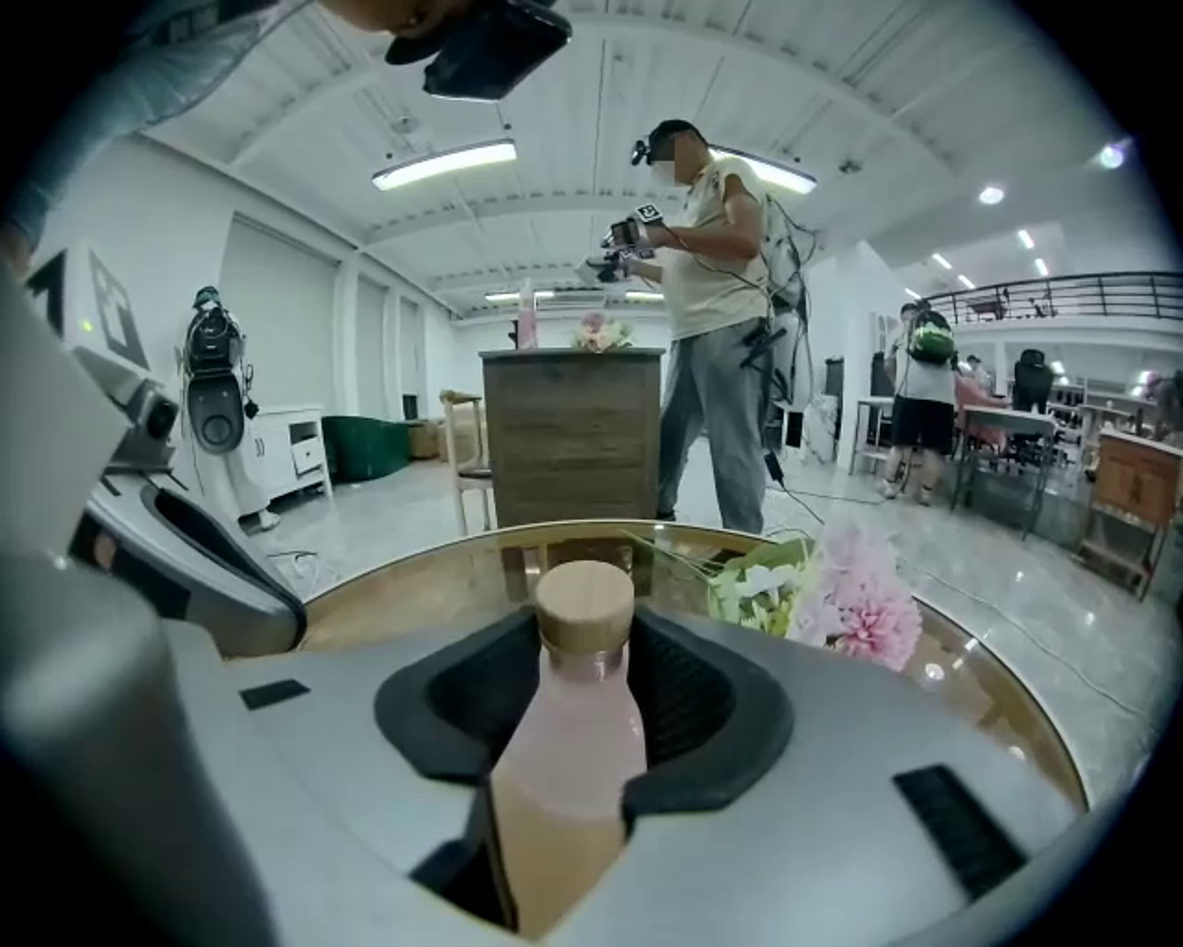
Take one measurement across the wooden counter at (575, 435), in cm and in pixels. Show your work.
True size ≈ 45.2 cm
Opposite edges: (488, 440), (658, 432)
Size in pixels = sqrt((658 - 488)^2 + (440 - 432)^2) = 170 px
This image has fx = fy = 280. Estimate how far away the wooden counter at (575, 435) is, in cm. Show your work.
Distance from the camera = focal length * true size / size in pixels = 280 * 45.2 / 170 = 74.4 cm
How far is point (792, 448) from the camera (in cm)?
280.0
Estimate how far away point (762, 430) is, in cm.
82.4
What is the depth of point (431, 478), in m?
2.499
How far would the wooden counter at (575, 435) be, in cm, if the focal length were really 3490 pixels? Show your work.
Distance from the camera = focal length * true size / size in pixels = 3490 * 45.2 / 170 = 927.9 cm
